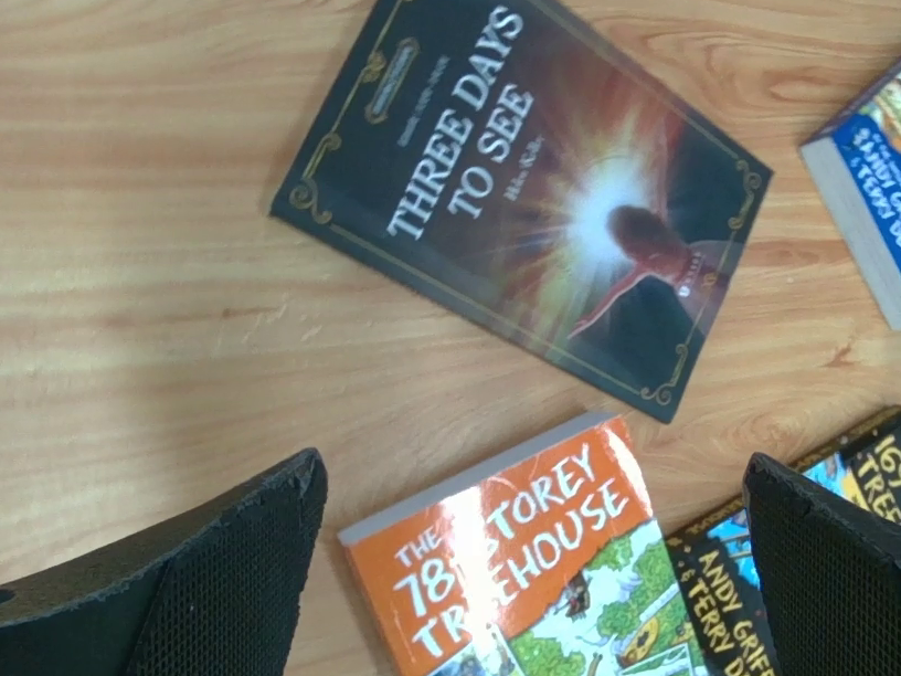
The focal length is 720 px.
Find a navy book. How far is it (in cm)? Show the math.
Position in the image: (512, 175)
Endpoints: (342, 67), (733, 271)
Span in the image = √((733 − 342)² + (271 − 67)²) = 441 px
Physical span ≈ 20.9 cm
Depth = focal length × physical span ÷ span in the image = 720 × 20.9 ÷ 441 = 34.1 cm
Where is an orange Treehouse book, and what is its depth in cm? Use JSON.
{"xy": [512, 567], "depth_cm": 30.4}
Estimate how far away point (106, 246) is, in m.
0.26
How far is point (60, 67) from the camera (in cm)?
25.0
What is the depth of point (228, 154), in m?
0.28
